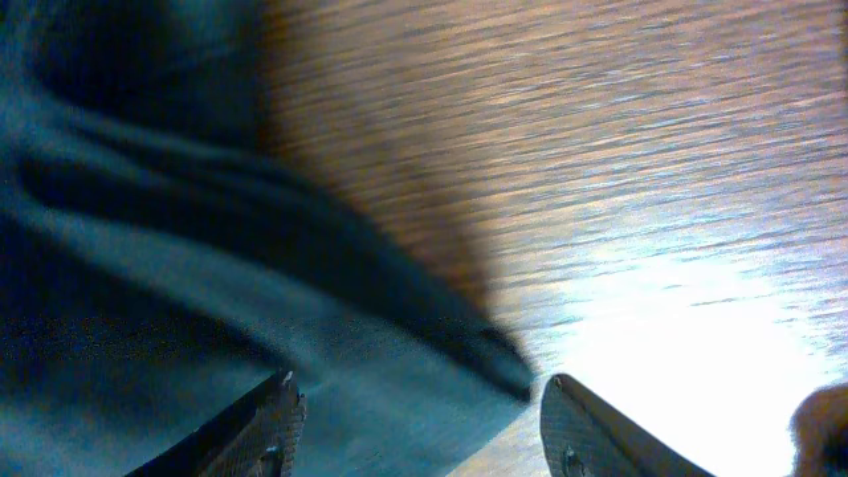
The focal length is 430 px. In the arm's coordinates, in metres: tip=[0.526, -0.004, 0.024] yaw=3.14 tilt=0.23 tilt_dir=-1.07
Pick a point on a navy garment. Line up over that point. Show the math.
Navy garment: at (199, 277)
Where the gripper would land: (429, 346)
Offset right in the picture ≈ -0.064 m
Offset up in the picture ≈ 0.017 m
Picture right, in the arm's axes = (cos(yaw), sin(yaw)) = (cos(3.14), sin(3.14)) = (-1.000, 0.002)
Picture up, in the arm's axes = (-sin(yaw), cos(yaw)) = (-0.002, -1.000)
Move = offset right * picture right + offset up * picture up = -0.064 * (-1.000, 0.002) + 0.017 * (-0.002, -1.000) = (0.064, -0.017) m
Target = tip + move = (0.526, -0.004) + (0.064, -0.017) = (0.590, -0.021) m
Length of the move = sqrt(0.064^2 + (-0.017)^2) = 0.066 m
Lined up before moving (within 0.02 m)? 0.066 >= 0.02, so no
